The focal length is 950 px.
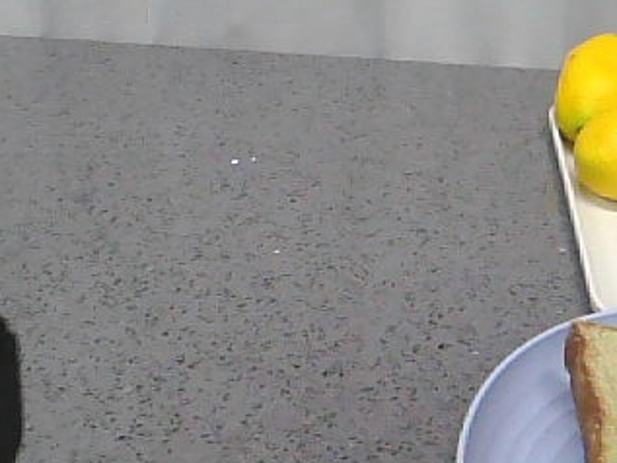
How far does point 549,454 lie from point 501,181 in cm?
23.3

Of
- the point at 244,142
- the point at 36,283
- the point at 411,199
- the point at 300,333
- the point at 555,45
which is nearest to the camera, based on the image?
the point at 300,333

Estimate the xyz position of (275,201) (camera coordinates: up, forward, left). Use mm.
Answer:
(18, 562, 19)

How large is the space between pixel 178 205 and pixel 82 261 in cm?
7.0

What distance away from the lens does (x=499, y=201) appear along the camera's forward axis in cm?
56.1

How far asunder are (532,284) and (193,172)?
0.725ft

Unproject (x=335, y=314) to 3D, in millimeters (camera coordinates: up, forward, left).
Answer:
(-40, 471, -14)

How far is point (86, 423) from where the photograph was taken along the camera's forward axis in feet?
1.351

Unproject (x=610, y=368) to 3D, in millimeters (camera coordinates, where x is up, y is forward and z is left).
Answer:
(-50, 348, -111)

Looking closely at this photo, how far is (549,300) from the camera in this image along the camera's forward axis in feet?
1.569

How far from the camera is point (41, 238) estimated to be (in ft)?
1.735

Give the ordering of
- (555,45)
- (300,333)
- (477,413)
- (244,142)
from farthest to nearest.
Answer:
1. (555,45)
2. (244,142)
3. (300,333)
4. (477,413)

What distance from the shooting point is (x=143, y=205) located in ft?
1.830

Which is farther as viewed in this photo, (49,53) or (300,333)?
(49,53)

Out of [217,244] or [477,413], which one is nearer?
[477,413]

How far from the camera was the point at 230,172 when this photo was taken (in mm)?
591

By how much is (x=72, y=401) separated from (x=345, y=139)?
27.3 cm

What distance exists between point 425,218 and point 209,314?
143mm

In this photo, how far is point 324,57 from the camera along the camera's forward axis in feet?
2.445

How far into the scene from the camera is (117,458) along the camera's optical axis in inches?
15.54

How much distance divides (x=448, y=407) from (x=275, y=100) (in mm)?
324

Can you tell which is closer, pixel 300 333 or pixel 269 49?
pixel 300 333

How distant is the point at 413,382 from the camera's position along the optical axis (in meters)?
0.429
